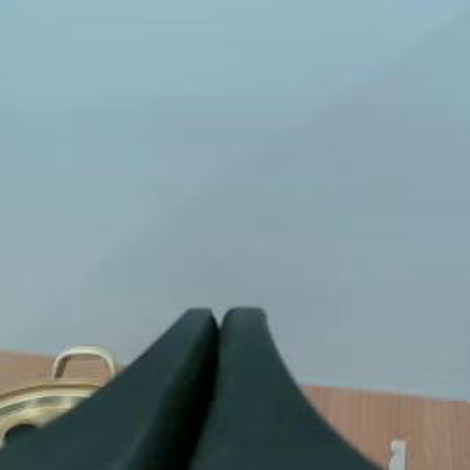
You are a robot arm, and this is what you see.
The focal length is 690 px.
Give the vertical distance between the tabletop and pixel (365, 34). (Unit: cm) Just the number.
32.4

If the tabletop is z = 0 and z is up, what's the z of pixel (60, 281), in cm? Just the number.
8.5

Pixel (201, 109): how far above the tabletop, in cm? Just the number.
26.1

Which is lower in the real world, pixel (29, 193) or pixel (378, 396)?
pixel (378, 396)

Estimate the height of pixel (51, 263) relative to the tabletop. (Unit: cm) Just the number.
10.4

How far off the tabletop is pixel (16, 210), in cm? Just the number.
15.6

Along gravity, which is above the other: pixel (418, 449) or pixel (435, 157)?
pixel (435, 157)

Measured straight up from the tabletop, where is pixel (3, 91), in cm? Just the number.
27.0

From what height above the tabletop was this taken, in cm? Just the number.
41.6

